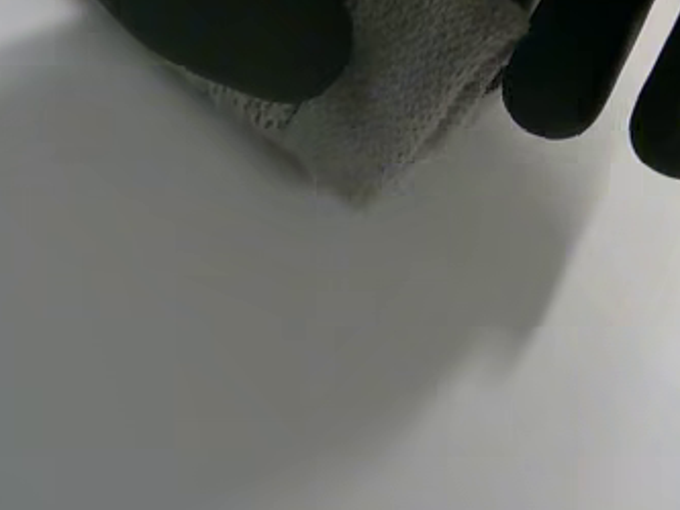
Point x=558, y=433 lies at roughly 5.7 inches from the camera.
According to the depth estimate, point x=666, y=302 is 6.9 inches from the camera.
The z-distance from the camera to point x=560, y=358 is 6.0 inches.
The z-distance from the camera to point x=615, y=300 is 6.6 inches.
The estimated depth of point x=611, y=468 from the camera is 5.8 inches.
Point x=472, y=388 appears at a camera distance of 5.5 inches.
